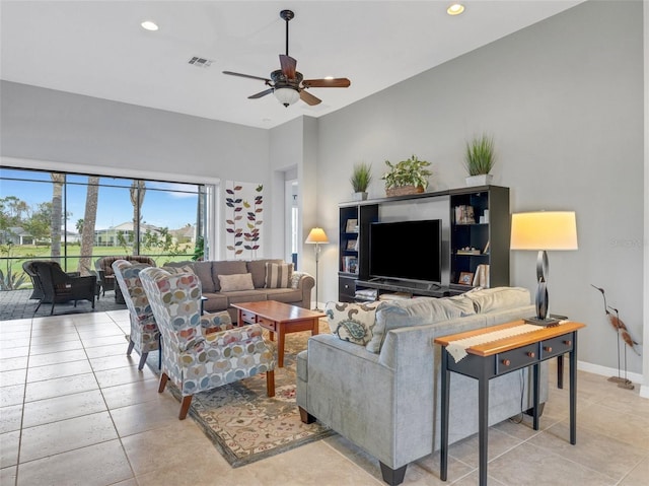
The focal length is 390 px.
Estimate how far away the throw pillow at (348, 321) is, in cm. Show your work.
Endpoints: (324, 311), (376, 311)
Physical size ≈ 31.0 cm
Size in pixels = 376 - 324 = 52 px
Distance from the camera = focal length * physical size / size in pixels = 390 * 31.0 / 52 = 232.5 cm
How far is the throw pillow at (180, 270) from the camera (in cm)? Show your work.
Endpoints: (162, 269), (192, 269)
Physical size ≈ 21.4 cm
Size in pixels = 192 - 162 = 30 px
Distance from the camera = focal length * physical size / size in pixels = 390 * 21.4 / 30 = 278.2 cm
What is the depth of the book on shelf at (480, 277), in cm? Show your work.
Endpoints: (480, 264), (480, 288)
Physical size ≈ 27.0 cm
Size in pixels = 288 - 264 = 24 px
Distance from the camera = focal length * physical size / size in pixels = 390 * 27.0 / 24 = 438.8 cm
